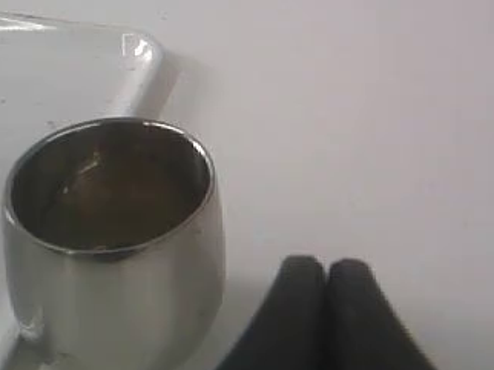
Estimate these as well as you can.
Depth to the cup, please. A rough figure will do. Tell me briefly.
25 centimetres.
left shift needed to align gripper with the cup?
Yes
